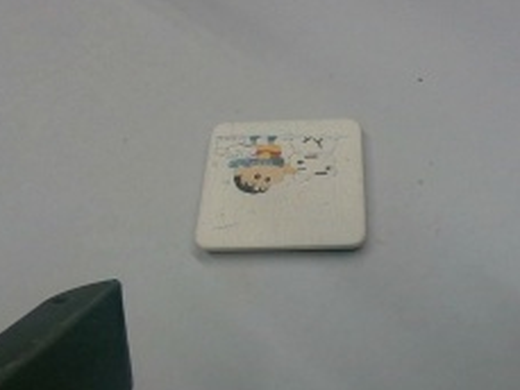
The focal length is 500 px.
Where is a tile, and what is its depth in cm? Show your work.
Pixel: (282, 184)
Opposite edges: (204, 187), (365, 183)
Apparent size = sqrt((365 - 204)**2 + (187 - 183)**2) = 161 px
Real size ~ 5.8 cm
Depth = focal length * real size / apparent size = 500 * 5.8 / 161 = 18.0 cm
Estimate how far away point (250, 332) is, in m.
0.155
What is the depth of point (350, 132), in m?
0.188
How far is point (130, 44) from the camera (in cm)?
22.8
